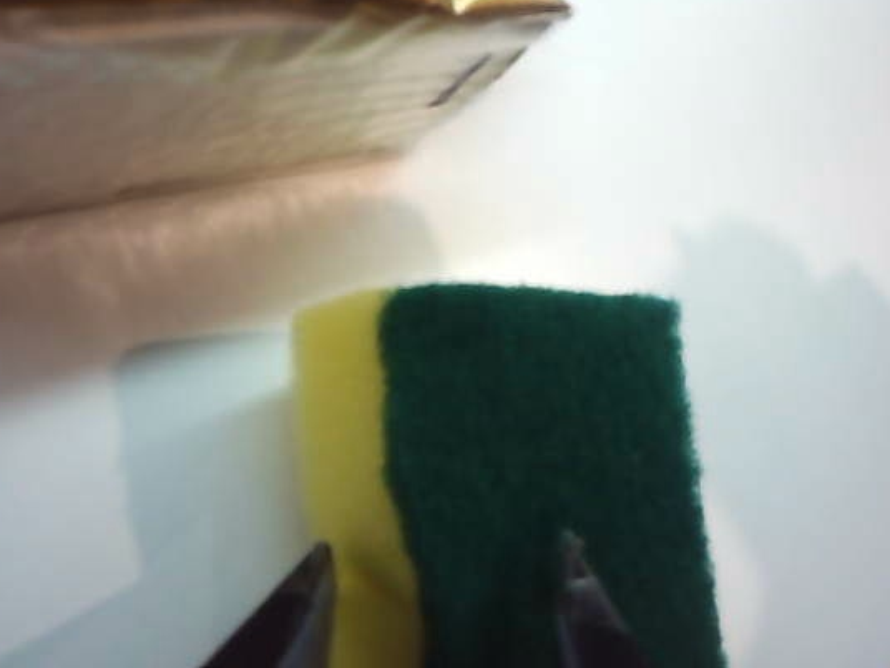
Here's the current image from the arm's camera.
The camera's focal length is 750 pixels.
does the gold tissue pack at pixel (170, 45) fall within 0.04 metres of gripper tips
no
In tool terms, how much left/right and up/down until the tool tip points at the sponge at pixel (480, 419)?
right 0.004 metres / up 0.018 metres
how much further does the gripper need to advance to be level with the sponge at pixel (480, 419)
0.009 metres
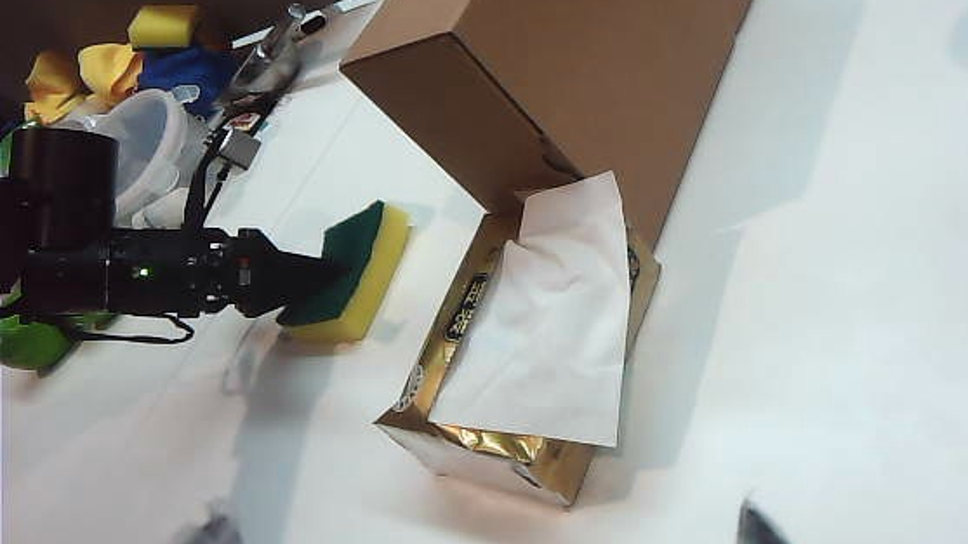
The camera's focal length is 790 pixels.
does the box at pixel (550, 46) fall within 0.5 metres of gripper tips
yes
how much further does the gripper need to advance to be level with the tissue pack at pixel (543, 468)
0.172 metres
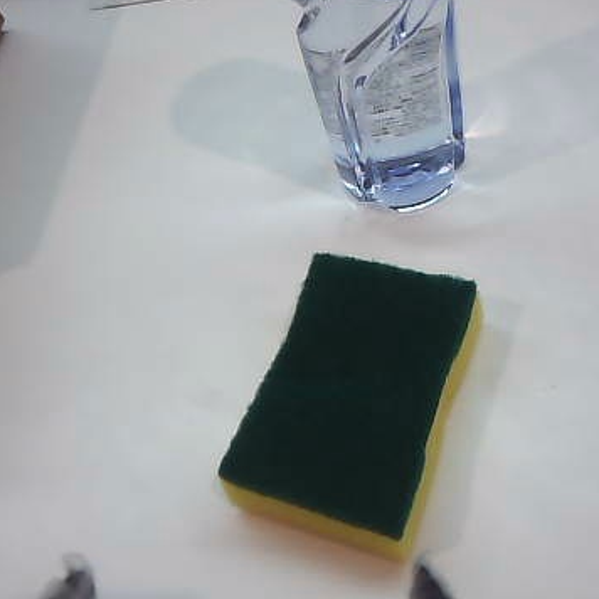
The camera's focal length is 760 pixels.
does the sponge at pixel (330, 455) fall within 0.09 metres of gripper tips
no
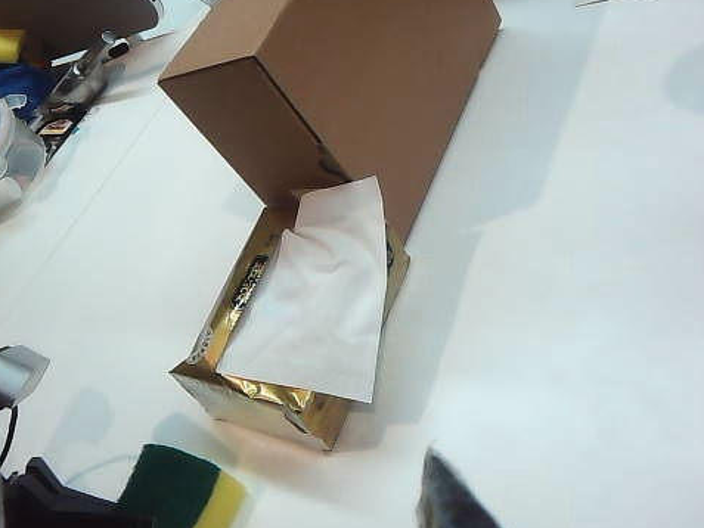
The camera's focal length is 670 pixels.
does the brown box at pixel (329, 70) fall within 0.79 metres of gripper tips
yes
